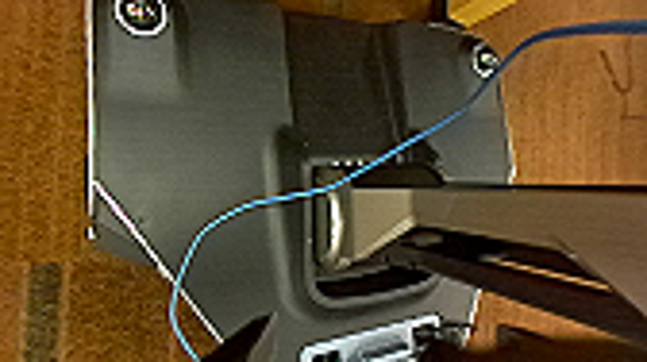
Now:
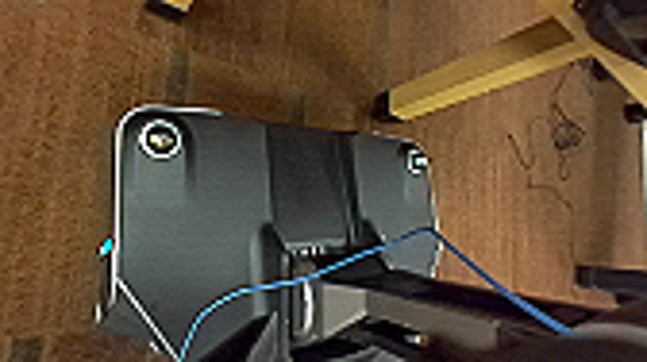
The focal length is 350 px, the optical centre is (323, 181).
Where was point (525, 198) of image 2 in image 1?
[618, 131]
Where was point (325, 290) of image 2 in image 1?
[354, 195]
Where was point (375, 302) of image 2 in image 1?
[424, 203]
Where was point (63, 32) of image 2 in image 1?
out of view
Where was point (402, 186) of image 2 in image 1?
[464, 90]
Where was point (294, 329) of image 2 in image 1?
[320, 251]
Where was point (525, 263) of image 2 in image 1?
hidden
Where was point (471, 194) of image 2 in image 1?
[549, 124]
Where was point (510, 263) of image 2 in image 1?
hidden
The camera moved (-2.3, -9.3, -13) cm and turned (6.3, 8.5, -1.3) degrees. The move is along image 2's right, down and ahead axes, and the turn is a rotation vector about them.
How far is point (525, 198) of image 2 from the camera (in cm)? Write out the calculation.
Match in image 1: (618, 131)
Lens distortion: small
Without the rotation = (618, 131) rotated by (-6.3, -8.5, 1.3) degrees = (537, 178)
Parallax in y = 178 - 198 = -20 px
Pixels from centre = 178 - 181 = -3 px
Depth = (focal length * move down - pixels from centre * move ahead) / parallax = (350 * (-9.3) - (-3) * (-13)) / (-20) = (-3255 - 39) / (-20) = -3294 / (-20) = 164.7 cm
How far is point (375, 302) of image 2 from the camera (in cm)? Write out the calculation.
Match in image 1: (424, 203)
Lens distortion: small
Without the rotation = (424, 203) rotated by (-6.3, -8.5, 1.3) degrees = (370, 243)
Parallax in y = 243 - 302 = -59 px
Pixels from centre = 243 - 181 = 62 px
Depth = (focal length * move down - pixels from centre * move ahead) / parallax = (350 * (-9.3) - 62 * (-13)) / (-59) = (-3255 - (-806)) / (-59) = -2449 / (-59) = 41.5 cm
